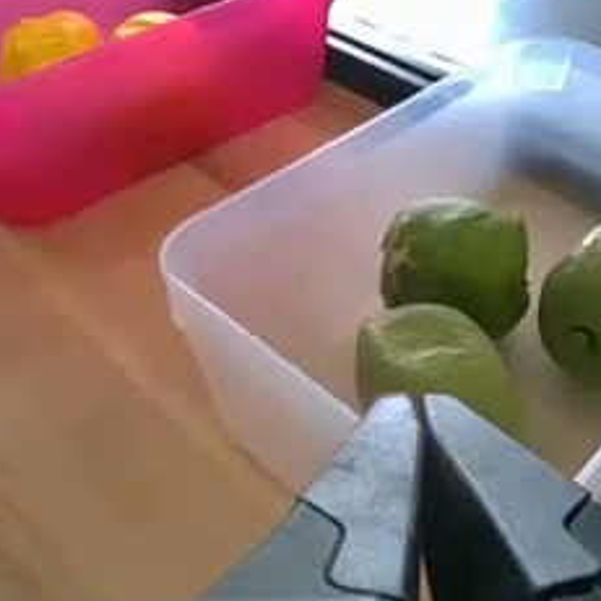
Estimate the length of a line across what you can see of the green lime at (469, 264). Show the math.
Actual size ≈ 4.6 cm
Edges: (386, 240), (526, 281)
Size in the image = sqrt((526 - 386)^2 + (281 - 240)^2) = 146 px
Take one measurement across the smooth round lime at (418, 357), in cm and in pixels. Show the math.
Actual size ≈ 4.3 cm
Edges: (358, 345), (511, 377)
Size in the image = sqrt((511 - 358)^2 + (377 - 345)^2) = 156 px
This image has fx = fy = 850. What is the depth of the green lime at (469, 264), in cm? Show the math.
Depth = focal length * actual size / size in the image = 850 * 4.6 / 146 = 26.8 cm
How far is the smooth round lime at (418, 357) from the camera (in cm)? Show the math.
Depth = focal length * actual size / size in the image = 850 * 4.3 / 156 = 23.4 cm
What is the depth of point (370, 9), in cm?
253.6
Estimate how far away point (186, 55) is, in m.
0.342
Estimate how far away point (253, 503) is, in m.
0.243
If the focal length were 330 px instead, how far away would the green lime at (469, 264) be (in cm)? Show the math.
Depth = focal length * actual size / size in the image = 330 * 4.6 / 146 = 10.4 cm
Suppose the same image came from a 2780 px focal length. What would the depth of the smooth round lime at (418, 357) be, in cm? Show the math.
Depth = focal length * actual size / size in the image = 2780 * 4.3 / 156 = 76.6 cm
